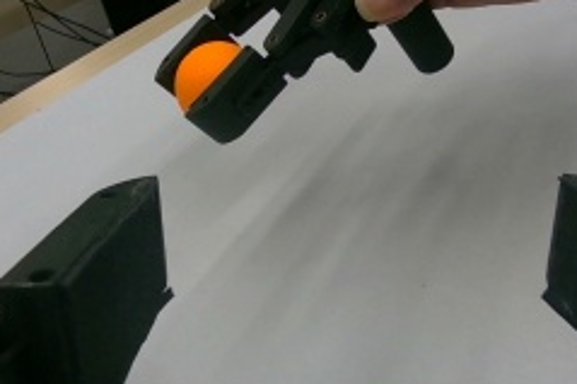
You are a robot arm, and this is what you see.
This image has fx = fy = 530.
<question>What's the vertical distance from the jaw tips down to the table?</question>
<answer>12.7 cm</answer>
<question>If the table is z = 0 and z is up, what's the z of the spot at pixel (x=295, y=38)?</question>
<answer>11.8 cm</answer>
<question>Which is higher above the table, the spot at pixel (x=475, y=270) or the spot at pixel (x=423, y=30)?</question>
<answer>the spot at pixel (x=423, y=30)</answer>
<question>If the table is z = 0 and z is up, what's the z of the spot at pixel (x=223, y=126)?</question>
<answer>8.9 cm</answer>
